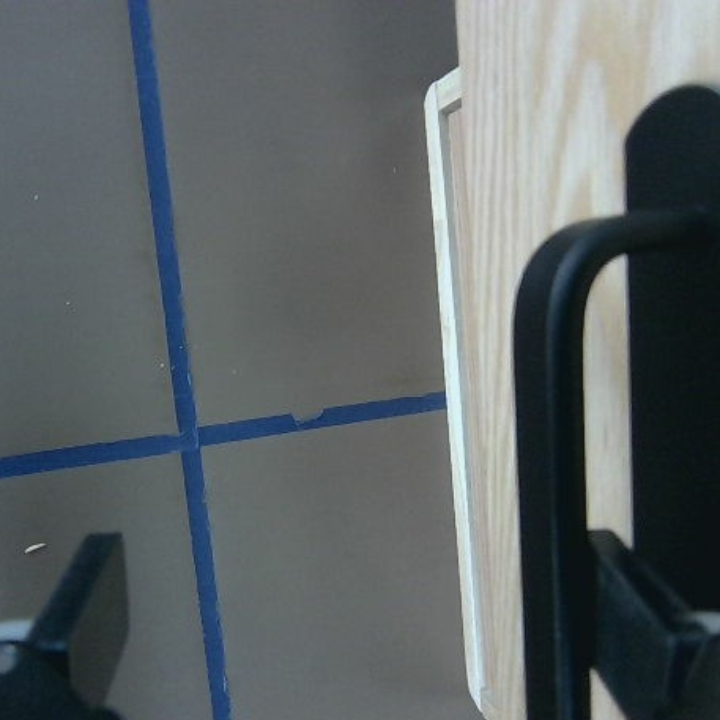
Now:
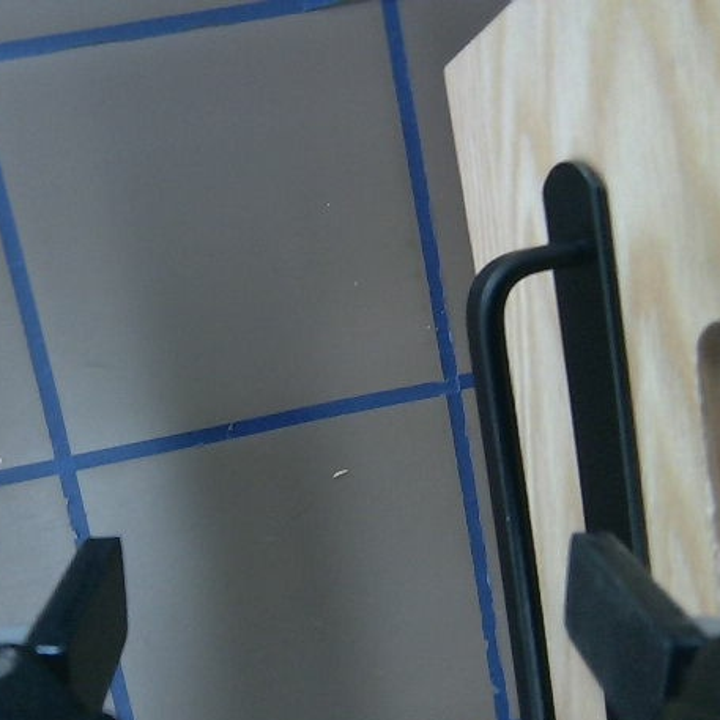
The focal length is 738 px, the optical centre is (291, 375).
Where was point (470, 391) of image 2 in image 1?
[214, 448]
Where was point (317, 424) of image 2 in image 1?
[7, 481]
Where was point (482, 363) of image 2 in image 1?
moved
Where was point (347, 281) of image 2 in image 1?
[56, 298]
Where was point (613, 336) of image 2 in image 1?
moved
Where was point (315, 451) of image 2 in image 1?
[3, 515]
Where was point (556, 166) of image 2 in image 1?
moved
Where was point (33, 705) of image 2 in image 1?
on the gripper
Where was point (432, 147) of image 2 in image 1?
[177, 139]
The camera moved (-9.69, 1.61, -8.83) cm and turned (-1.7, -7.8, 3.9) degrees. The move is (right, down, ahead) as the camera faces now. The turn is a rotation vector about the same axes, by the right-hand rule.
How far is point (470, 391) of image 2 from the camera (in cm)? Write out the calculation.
In image 1: (214, 448)
Lens distortion: small
Corrected for the turn = (214, 448) rotated by (1.7, 7.8, -3.9) degrees = (319, 427)
Parallax in x = 319 − 470 = -151 px
Pixels from centre = 319 − 291 = 28 px
Depth = (focal length × move right − pixels from centre × move ahead) / parallax = (738 × (-9.69) − 28 × (-8.83)) / (-151) = (-7151.22 − (-247.24)) / (-151) = -6903.98 / (-151) = 45.7 cm
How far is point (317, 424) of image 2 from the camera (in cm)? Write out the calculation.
In image 1: (7, 481)
Lens distortion: small
Corrected for the turn = (7, 481) rotated by (1.7, 7.8, -3.9) degrees = (125, 470)
Parallax in x = 125 − 317 = -192 px
Pixels from centre = 125 − 291 = -166 px
Depth = (focal length × move right − pixels from centre × move ahead) / parallax = (738 × (-9.69) − (-166) × (-8.83)) / (-192) = (-7151.22 − 1465.78) / (-192) = -8617 / (-192) = 44.9 cm
